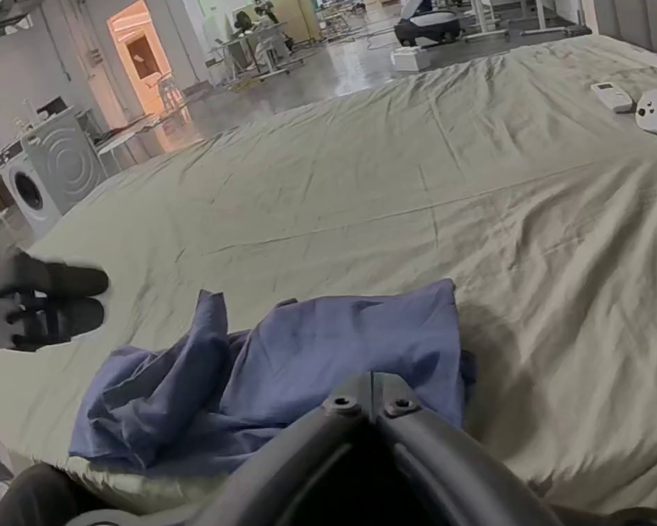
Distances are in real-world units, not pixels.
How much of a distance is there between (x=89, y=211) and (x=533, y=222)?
1.268 meters

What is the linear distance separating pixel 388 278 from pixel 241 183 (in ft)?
1.579

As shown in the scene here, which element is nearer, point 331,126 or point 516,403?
point 516,403

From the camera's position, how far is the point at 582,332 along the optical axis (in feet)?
0.930

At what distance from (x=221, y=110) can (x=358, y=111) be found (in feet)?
14.389

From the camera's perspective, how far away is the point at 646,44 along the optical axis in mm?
645

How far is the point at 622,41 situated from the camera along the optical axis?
2.461 feet

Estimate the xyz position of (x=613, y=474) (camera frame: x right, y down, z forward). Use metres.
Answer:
(0.185, 0.153, 0.197)

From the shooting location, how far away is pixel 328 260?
491mm

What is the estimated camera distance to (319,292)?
1.474 feet

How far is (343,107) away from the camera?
1012mm

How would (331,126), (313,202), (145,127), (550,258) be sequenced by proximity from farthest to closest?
(145,127), (331,126), (313,202), (550,258)

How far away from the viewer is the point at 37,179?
227.3 centimetres

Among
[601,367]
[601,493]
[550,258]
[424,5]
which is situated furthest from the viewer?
[424,5]

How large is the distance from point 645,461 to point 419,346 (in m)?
0.187

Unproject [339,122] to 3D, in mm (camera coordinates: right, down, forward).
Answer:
(23, -343, 921)

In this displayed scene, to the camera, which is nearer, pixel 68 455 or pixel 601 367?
pixel 601 367

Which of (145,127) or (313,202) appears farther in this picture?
(145,127)

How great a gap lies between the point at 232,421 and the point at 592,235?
0.394 m

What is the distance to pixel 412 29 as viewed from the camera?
3.528 metres

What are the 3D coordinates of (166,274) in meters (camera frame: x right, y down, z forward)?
(-0.261, 0.023, 0.605)

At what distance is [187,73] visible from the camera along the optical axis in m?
6.588

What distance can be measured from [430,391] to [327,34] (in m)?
7.283
